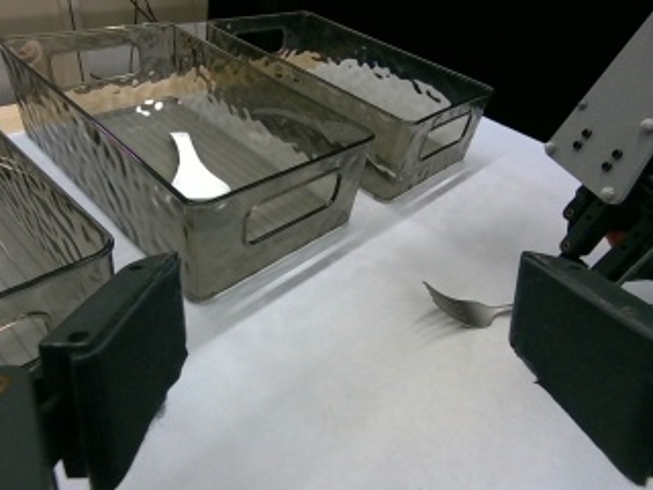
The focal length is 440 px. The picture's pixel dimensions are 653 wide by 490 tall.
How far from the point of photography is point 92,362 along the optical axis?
0.062 metres

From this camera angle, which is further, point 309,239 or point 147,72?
point 147,72

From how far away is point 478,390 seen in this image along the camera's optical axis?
255mm

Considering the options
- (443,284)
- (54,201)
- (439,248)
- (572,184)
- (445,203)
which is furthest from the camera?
(572,184)

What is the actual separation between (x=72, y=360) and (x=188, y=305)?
0.211 meters

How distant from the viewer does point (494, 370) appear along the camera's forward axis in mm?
269

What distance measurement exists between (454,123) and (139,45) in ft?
0.991

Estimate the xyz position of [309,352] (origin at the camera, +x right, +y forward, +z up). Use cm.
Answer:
(-1.0, 25.6, -6.2)

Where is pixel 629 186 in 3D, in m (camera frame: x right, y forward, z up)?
(0.147, 0.218, 0.028)

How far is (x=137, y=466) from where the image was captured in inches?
7.58

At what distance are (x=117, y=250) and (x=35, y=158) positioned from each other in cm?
13.8

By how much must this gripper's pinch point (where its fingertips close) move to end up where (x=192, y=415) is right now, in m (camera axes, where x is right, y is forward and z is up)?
(-0.072, 0.101, -0.076)

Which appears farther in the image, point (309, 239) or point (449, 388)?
point (309, 239)

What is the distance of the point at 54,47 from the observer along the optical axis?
359 mm

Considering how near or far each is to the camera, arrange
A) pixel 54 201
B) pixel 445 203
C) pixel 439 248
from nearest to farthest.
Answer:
pixel 54 201 → pixel 439 248 → pixel 445 203

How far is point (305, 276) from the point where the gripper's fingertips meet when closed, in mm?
190

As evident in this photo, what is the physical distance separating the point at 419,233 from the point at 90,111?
324 mm

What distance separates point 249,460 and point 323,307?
0.106m

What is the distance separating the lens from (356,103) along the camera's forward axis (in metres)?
0.361

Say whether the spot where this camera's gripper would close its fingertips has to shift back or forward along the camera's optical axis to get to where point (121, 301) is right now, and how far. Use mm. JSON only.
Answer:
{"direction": "back", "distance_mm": 39}

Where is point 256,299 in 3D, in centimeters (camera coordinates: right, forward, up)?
(-4.5, 27.9, -3.4)

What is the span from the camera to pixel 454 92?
0.461 m

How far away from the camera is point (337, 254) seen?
12.84 inches

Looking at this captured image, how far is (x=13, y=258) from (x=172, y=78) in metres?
0.260

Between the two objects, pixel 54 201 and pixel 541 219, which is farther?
pixel 541 219

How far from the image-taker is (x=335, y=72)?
0.549 meters

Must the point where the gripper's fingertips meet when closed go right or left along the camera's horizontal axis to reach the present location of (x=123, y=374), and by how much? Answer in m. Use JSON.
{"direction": "left", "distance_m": 0.039}
